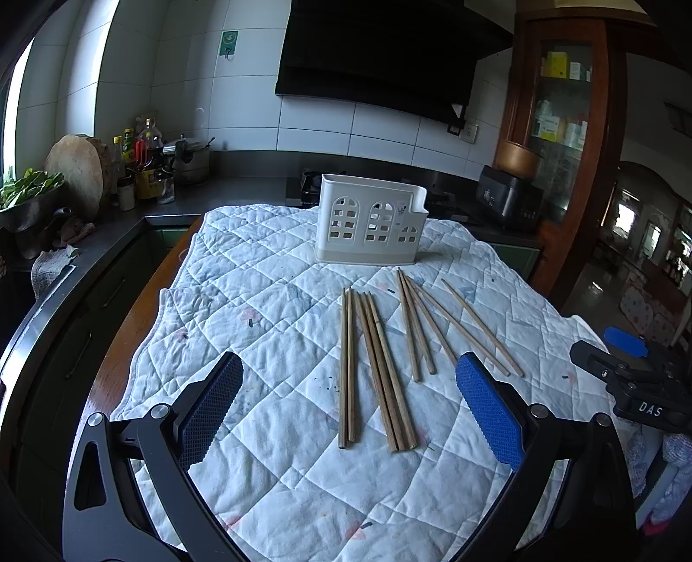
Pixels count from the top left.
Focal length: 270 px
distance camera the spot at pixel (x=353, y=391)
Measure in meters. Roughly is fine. Maybe 0.25m.
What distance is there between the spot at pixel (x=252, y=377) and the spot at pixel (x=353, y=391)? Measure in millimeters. Roughly 103mm.
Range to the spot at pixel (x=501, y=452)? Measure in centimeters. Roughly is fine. 6cm from the camera.
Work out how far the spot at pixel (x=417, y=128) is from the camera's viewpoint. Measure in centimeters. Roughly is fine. 113cm.
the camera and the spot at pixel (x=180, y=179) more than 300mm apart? yes
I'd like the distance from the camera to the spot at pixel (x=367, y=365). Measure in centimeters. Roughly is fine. 28cm, roughly.
